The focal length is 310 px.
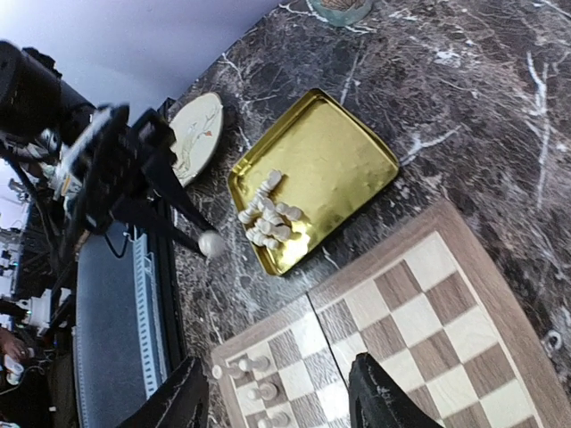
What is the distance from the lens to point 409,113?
0.282 m

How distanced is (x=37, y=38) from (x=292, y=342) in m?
0.776

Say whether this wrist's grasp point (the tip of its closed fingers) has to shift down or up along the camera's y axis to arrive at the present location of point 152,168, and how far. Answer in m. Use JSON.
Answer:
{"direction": "up", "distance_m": 0.083}

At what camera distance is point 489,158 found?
8.60 inches

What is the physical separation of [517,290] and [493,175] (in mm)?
97

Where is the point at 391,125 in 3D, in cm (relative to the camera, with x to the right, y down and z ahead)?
(11.7, -9.2, 29.2)

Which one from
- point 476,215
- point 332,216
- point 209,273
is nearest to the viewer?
point 476,215

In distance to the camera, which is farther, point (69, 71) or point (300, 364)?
point (69, 71)

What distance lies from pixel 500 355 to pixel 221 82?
1.926 ft

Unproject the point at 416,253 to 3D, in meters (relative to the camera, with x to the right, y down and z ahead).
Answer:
(0.106, 0.030, 0.215)

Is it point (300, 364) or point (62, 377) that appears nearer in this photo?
point (300, 364)

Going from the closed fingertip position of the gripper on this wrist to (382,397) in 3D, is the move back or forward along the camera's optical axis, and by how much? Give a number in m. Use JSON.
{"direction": "back", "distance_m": 0.027}

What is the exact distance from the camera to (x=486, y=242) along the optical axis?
204 mm

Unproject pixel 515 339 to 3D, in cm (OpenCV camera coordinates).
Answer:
(15.9, 8.3, 15.0)

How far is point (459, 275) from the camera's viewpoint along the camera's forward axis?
0.190 meters

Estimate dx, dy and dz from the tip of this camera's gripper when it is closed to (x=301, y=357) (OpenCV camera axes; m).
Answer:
(0.020, 0.072, 0.154)

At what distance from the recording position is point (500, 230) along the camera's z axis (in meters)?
0.199

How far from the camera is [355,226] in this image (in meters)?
0.284

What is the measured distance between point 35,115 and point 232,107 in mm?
368

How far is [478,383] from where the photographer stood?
0.507 ft

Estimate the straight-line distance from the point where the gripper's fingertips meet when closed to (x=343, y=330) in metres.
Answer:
0.154

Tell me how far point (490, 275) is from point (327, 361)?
0.144m

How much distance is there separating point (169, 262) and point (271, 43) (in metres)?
0.414

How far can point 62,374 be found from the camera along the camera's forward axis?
691mm

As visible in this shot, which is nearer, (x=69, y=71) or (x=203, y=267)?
(x=203, y=267)

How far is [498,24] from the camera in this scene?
23.4cm

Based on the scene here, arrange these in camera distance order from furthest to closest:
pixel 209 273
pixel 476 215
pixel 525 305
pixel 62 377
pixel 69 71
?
pixel 62 377 > pixel 69 71 > pixel 209 273 > pixel 476 215 > pixel 525 305
